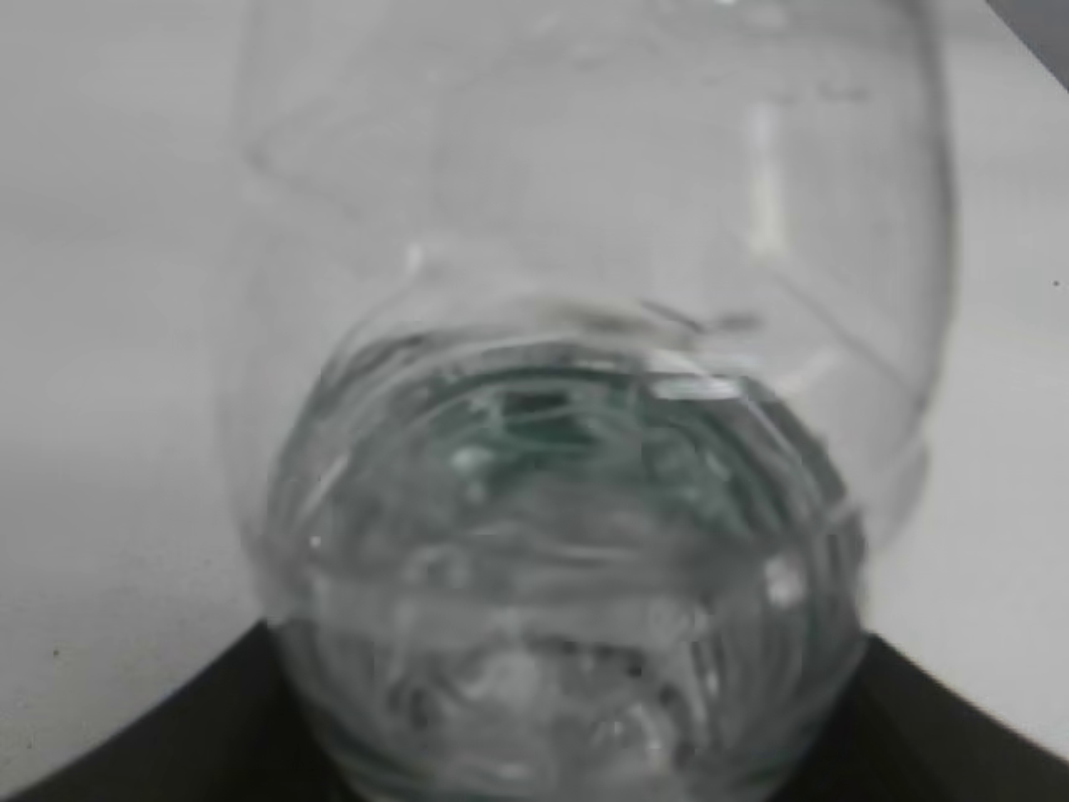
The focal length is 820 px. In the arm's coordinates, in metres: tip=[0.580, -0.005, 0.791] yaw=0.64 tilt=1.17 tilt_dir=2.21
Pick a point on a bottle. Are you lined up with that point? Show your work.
Bottle: pixel (588, 293)
Where the gripper would land, going straight down: (544, 759)
Gap right in the image ≈ 0.016 m
Gap up in the image ≈ 0.171 m
Image right, in the arm's axes = (cos(yaw), sin(yaw)) = (cos(0.64), sin(0.64)) = (0.802, 0.597)
Image up, in the arm's axes = (-sin(yaw), cos(yaw)) = (-0.597, 0.802)
Move = gap right × image right + gap up × image up = 0.016 × (0.802, 0.597) + 0.171 × (-0.597, 0.802) = (-0.089, 0.147) m
Goal = tip + move = (0.580, -0.005) + (-0.089, 0.147) = (0.491, 0.142) m
Length of the move = √((-0.089)² + 0.147²) = 0.172 m
Lined up (within 0.02 m)? 0.172 ≥ 0.02, so no
